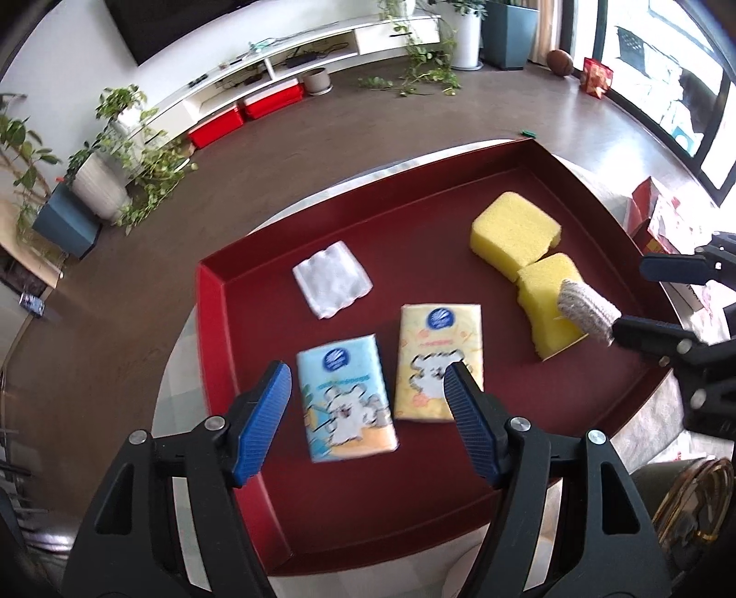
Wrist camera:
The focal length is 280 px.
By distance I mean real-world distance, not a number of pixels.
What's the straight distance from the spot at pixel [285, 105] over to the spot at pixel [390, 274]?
~167.8cm
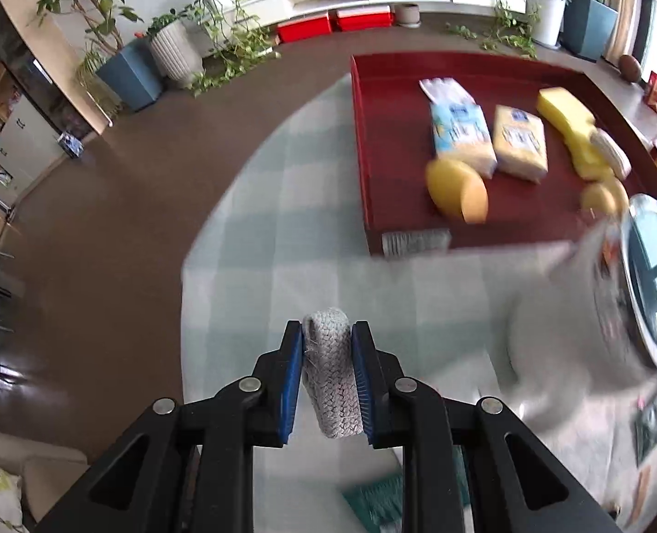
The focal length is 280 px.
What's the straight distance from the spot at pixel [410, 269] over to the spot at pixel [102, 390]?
~118.2cm
